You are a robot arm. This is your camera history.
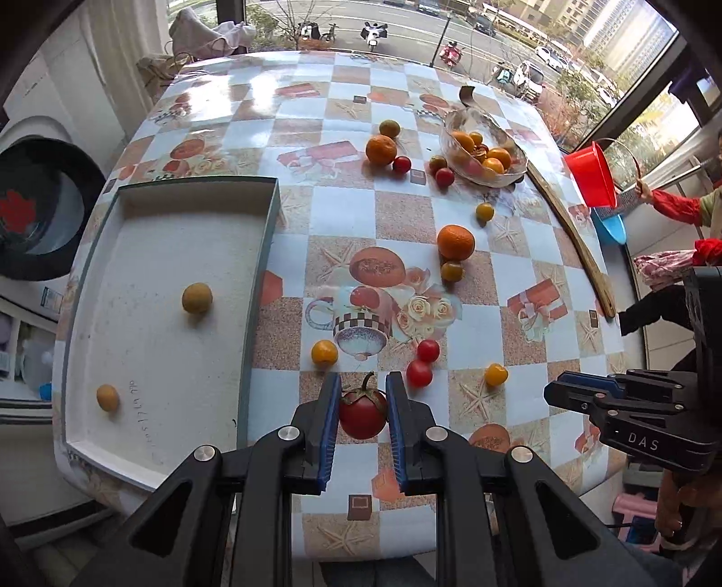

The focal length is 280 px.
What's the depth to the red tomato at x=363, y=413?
About 4.0 in

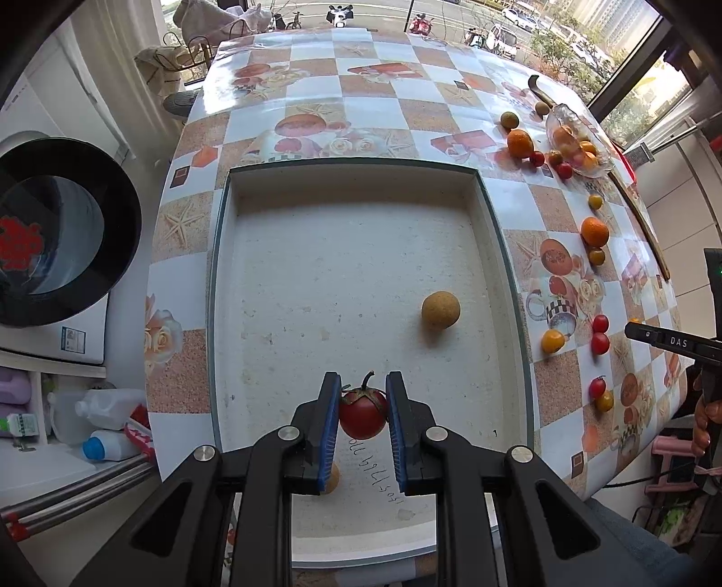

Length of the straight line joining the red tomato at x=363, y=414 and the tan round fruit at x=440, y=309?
About 4.0 in

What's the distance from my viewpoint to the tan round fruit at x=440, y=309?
About 7.1 in

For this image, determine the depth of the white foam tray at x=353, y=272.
About 8.0 in

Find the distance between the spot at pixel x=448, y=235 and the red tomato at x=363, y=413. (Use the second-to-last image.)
About 7.9 in

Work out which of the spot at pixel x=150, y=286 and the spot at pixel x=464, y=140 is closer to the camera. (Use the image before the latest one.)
The spot at pixel x=150, y=286

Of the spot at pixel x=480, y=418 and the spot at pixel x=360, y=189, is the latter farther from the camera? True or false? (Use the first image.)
True

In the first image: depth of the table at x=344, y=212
About 10.7 in

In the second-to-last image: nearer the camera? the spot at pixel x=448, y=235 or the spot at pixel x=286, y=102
The spot at pixel x=448, y=235

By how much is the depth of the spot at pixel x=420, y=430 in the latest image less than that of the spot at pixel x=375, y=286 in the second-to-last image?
6.9 in

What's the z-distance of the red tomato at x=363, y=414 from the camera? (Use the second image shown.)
About 4.1 in

